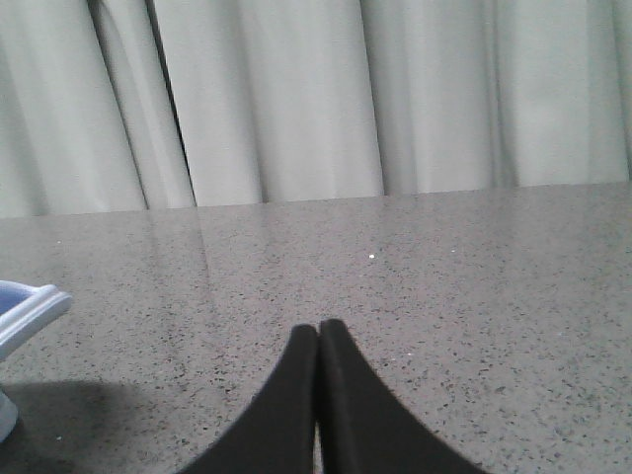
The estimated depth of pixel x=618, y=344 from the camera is 0.28 m.
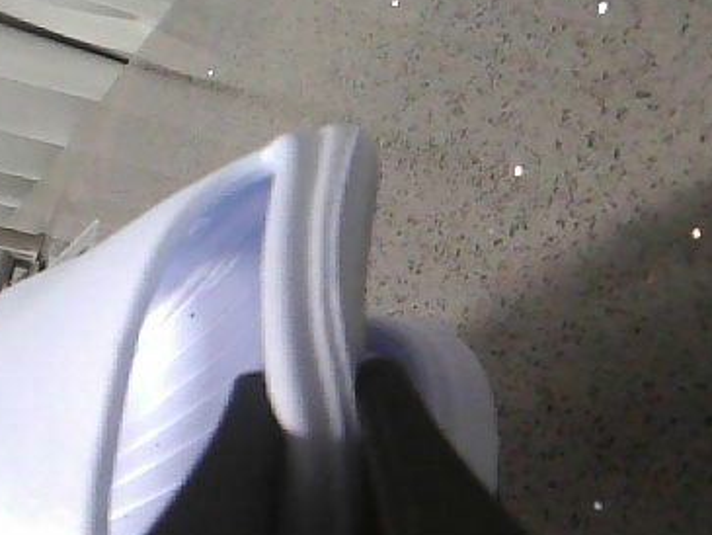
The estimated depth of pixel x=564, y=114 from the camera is 0.32 m.
